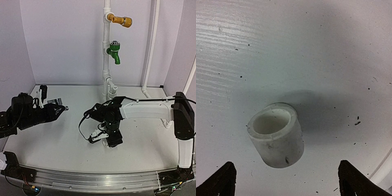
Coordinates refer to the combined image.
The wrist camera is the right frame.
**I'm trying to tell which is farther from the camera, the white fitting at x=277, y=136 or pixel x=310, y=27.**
Pixel x=310, y=27

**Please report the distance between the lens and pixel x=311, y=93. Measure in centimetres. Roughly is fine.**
13 centimetres

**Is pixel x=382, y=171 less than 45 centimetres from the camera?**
Yes

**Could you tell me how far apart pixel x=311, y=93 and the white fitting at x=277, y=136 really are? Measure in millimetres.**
65 millimetres

